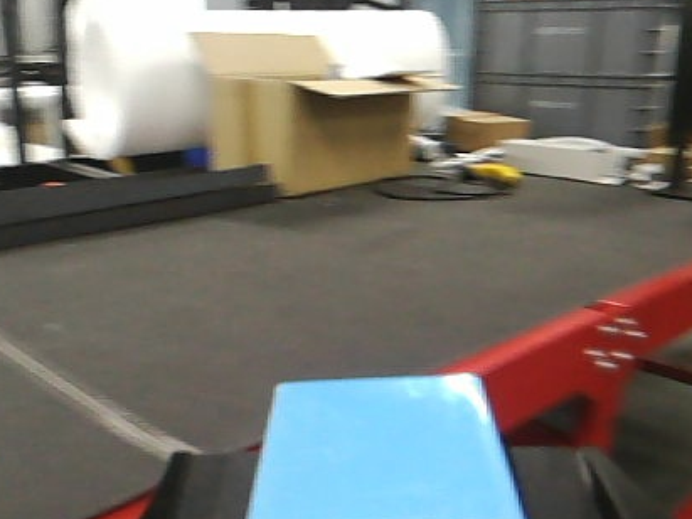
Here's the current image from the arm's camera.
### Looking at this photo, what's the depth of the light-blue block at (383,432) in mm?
around 103 mm

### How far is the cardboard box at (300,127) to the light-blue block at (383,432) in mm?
around 1772 mm

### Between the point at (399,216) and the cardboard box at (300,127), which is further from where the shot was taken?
the cardboard box at (300,127)

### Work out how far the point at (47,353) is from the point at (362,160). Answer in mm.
around 1084 mm

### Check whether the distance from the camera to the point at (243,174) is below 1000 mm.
no

